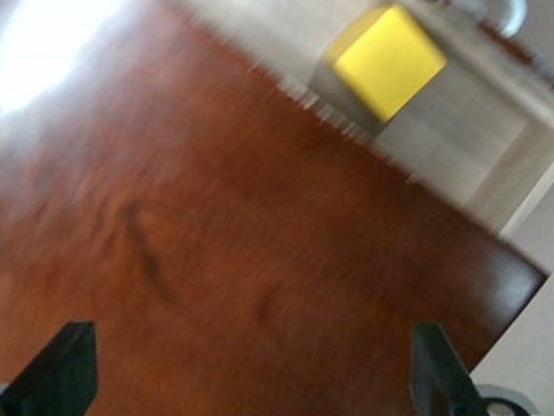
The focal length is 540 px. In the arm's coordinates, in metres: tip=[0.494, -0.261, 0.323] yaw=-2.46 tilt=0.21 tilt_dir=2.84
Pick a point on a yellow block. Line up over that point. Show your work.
Yellow block: pixel (384, 56)
Where the gripper would land: (240, 192)
Offset right in the image ≈ 0.087 m
Offset up in the image ≈ 0.063 m
Image right, in the arm's axes = (cos(yaw), sin(yaw)) = (cos(-2.46), sin(-2.46)) = (-0.777, -0.630)
Image up, in the arm's axes = (-sin(yaw), cos(yaw)) = (0.630, -0.777)
Move = offset right × image right + offset up × image up = 0.087 × (-0.777, -0.630) + 0.063 × (0.630, -0.777) = (-0.028, -0.104) m
New position = tip + move = (0.494, -0.261) + (-0.028, -0.104) = (0.466, -0.365) m
Distance to move = √((-0.028)² + (-0.104)²) = 0.108 m
Lined up before the move (within 0.02 m)? 0.108 ≥ 0.02, so no
